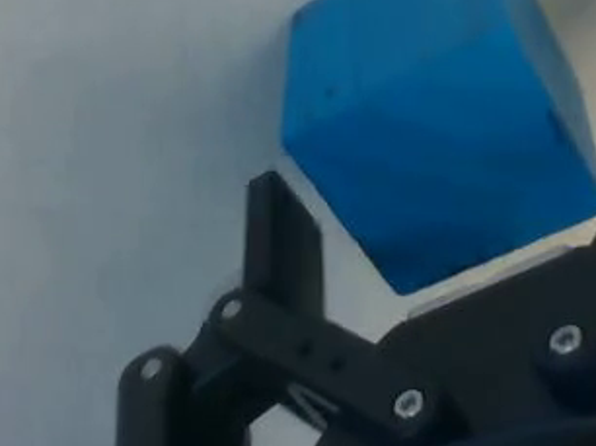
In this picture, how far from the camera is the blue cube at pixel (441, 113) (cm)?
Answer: 22.1cm
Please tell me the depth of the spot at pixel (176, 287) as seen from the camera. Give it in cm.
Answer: 32.5cm
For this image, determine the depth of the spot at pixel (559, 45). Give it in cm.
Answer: 27.2cm
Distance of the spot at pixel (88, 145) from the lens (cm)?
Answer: 29.6cm
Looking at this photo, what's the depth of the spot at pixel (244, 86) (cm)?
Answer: 28.3cm
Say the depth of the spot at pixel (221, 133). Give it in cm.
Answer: 29.3cm
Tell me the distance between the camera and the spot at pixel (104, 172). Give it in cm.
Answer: 30.1cm
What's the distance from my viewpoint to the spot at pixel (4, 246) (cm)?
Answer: 31.8cm
